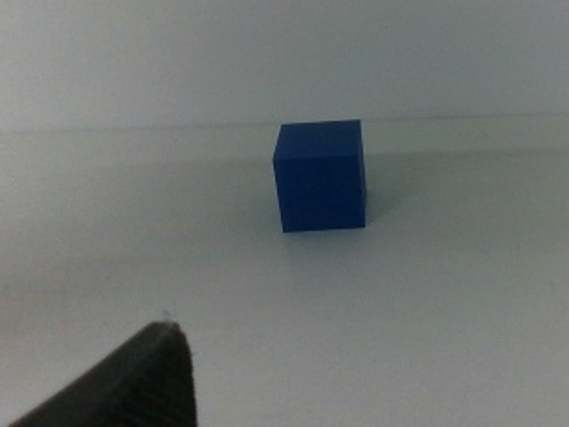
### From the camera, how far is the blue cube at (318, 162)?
The camera is 48.3 cm from the blue cube at (318, 162).

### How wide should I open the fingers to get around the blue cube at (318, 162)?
Something like 5.2 cm.

